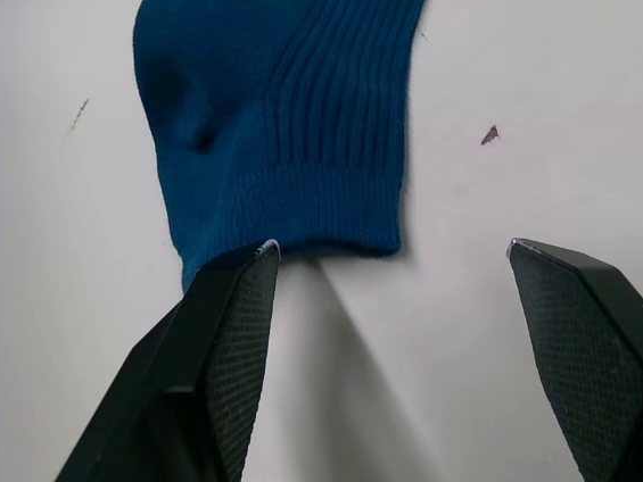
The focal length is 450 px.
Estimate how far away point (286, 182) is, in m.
0.122
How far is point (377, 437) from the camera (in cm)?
10.7
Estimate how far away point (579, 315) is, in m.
0.071
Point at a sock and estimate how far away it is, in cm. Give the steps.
Position in the image: (274, 39)
Endpoints: (146, 112), (405, 112)
Size in the image = 405 - 146 = 259 px
Actual size ≈ 8.4 cm
Depth = focal length × actual size / size in the image = 450 × 8.4 / 259 = 14.6 cm
